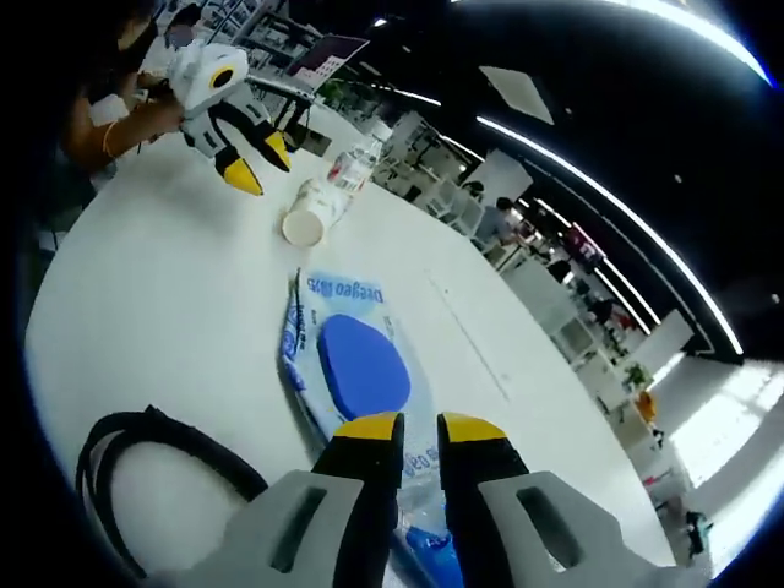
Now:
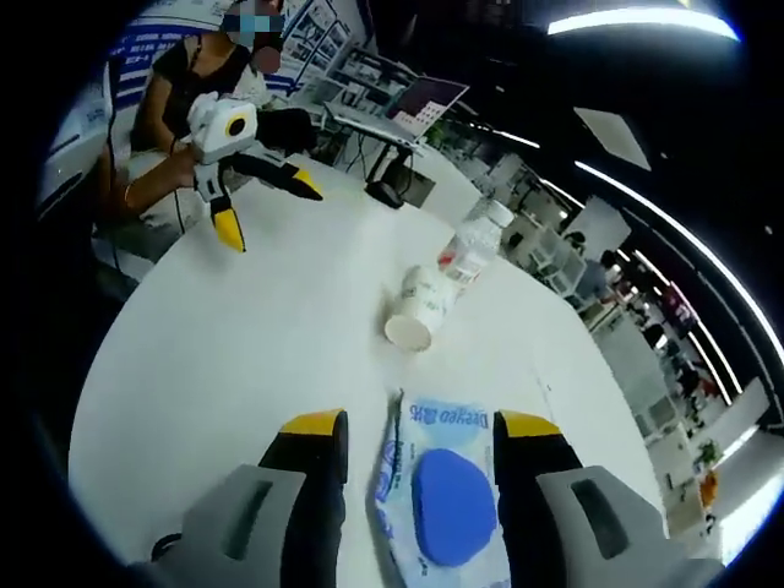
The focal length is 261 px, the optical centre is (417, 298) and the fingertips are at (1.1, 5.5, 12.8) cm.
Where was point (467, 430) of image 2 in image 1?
[363, 303]
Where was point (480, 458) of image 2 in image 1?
[381, 326]
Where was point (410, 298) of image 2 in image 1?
[303, 199]
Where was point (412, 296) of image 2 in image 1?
[304, 198]
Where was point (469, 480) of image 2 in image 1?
[375, 344]
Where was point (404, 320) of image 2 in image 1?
[298, 214]
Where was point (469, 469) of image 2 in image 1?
[373, 334]
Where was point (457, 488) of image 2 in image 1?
[362, 347]
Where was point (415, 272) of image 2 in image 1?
[307, 183]
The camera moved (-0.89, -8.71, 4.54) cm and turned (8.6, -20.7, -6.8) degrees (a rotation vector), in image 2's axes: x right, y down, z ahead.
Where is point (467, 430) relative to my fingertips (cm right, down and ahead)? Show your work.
Match in image 1: (363, 303)
Lens distortion: too large to triangulate
Depth by eye ≈ 24.0 cm
Right of the camera ≈ 5.1 cm
Down from the camera ≈ 13.5 cm
From the fingertips = (right, down, depth) - fingertips = (5.1, 13.5, 24.0) - (1.1, 5.5, 12.8) = (4.0, 8.0, 11.2) cm
Would closing now pinch that exact spot? no
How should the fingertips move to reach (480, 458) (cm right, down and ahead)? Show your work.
Match in image 1: (381, 326)
Lens distortion: too large to triangulate
Depth by eye ≈ 22.4 cm
Right of the camera ≈ 6.4 cm
Down from the camera ≈ 16.3 cm
From the fingertips = (right, down, depth) - fingertips = (6.4, 16.3, 22.4) - (1.1, 5.5, 12.8) = (5.3, 10.8, 9.6) cm
Would closing now pinch that exact spot? no
